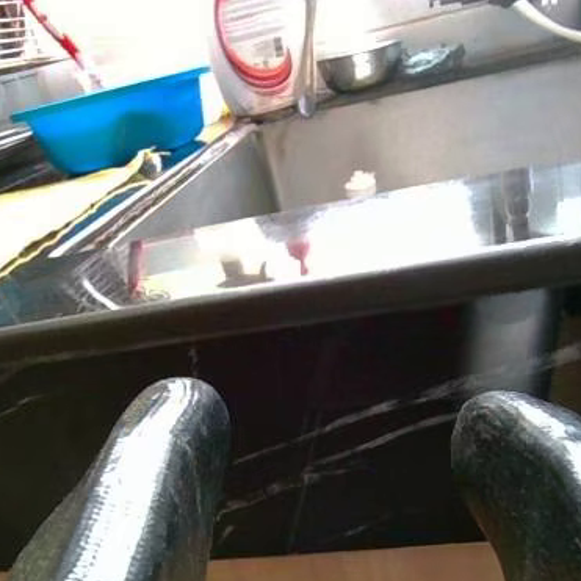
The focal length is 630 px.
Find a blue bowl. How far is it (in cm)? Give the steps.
Pixel: (90, 132)
Edges: (41, 143), (200, 107)
Size in pixels = √((200 − 41)² + (143 − 107)²) = 163 px
Physical size ≈ 13.4 cm
Depth = focal length × physical size / size in pixels = 630 × 13.4 / 163 = 51.8 cm
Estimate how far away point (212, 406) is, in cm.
9.7
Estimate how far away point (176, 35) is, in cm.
63.6
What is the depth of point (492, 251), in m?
0.17
